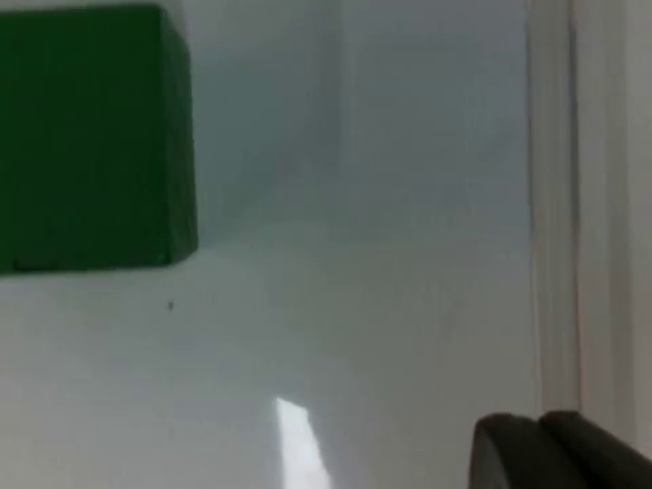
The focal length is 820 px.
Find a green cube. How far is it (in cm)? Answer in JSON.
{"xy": [52, 135], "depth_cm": 16.4}
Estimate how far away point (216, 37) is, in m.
0.209
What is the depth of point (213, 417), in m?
0.211
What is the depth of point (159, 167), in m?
0.163
